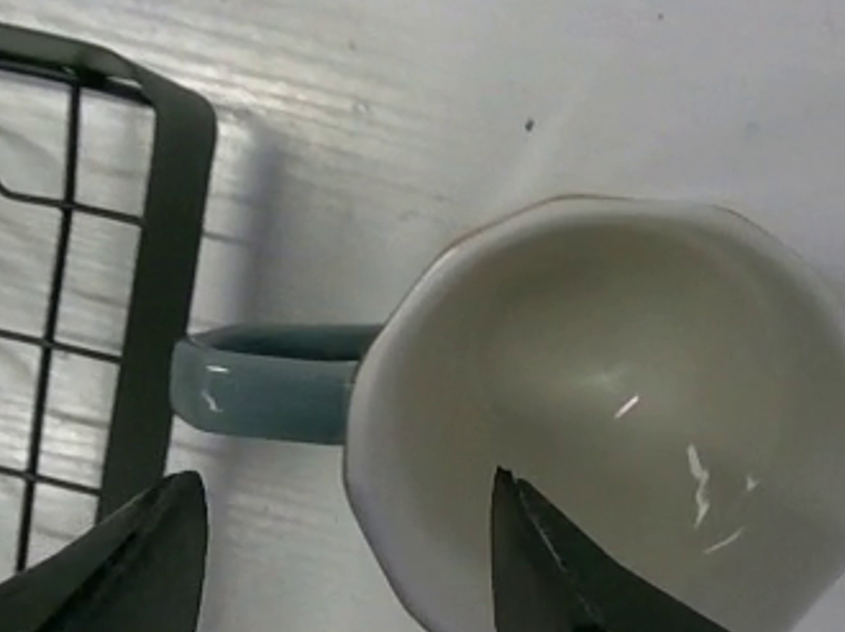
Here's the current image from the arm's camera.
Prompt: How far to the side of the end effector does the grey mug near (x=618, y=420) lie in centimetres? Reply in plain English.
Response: Close to 5.0 cm to the right.

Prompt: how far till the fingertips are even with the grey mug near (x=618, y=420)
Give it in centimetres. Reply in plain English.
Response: It's 3.3 cm.

